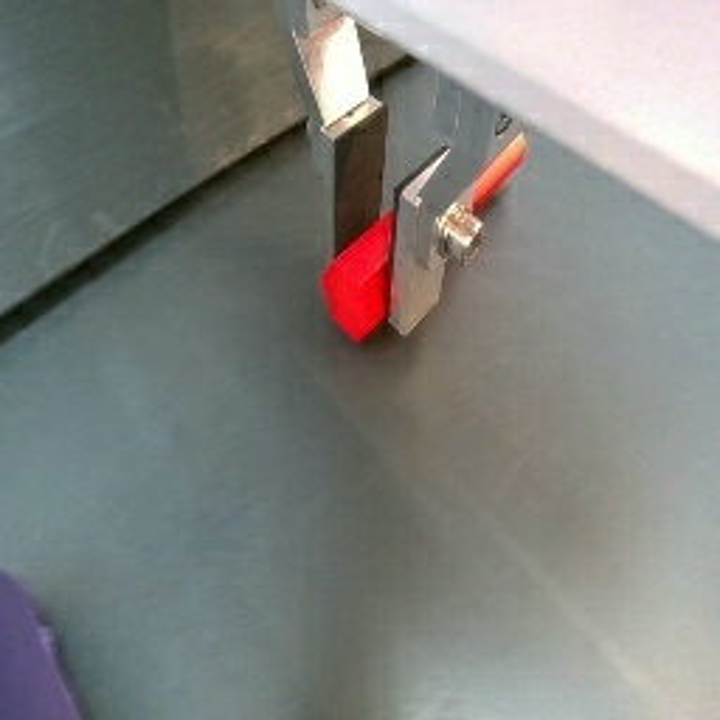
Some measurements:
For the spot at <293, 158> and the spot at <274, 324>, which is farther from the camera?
the spot at <293, 158>
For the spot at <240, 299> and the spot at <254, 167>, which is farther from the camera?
the spot at <254, 167>
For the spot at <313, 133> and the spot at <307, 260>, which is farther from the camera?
the spot at <307, 260>
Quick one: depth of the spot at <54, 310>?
15.5 cm
